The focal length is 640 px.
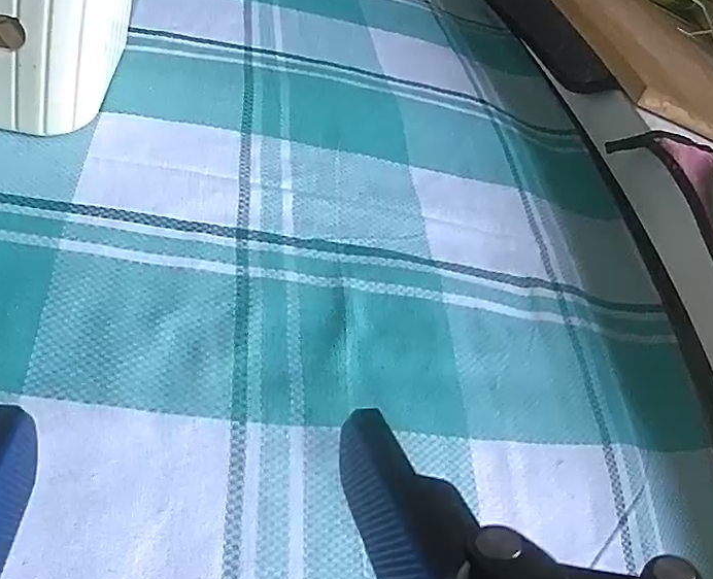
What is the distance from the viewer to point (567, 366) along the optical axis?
12.17 inches

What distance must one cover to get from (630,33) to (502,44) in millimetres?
125

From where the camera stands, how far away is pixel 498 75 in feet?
1.647

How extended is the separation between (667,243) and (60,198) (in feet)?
1.173

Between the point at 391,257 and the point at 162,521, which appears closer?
the point at 162,521

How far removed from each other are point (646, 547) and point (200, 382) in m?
0.216

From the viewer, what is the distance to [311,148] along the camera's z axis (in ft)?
1.126

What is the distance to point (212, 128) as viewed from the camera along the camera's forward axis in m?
0.327

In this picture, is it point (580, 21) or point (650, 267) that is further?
point (580, 21)

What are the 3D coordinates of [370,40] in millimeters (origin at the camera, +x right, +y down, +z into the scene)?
(17, -187, 459)

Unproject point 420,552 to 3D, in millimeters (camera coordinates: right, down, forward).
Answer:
(11, 37, 85)

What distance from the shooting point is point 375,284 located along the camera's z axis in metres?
0.295

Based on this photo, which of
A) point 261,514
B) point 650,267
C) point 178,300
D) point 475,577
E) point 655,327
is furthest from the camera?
point 650,267

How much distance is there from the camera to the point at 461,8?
0.585 meters

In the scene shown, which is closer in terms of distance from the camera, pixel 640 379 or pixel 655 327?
pixel 640 379

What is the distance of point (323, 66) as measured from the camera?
0.407 m

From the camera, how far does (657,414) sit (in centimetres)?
31.3

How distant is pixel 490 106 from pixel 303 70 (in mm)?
150

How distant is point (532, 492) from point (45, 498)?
190 millimetres

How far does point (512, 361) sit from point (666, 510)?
4.44 inches

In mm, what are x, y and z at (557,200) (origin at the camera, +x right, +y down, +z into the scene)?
(137, -56, 406)

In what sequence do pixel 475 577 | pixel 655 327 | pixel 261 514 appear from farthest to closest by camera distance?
pixel 655 327 > pixel 261 514 > pixel 475 577

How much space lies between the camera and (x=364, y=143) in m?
0.365
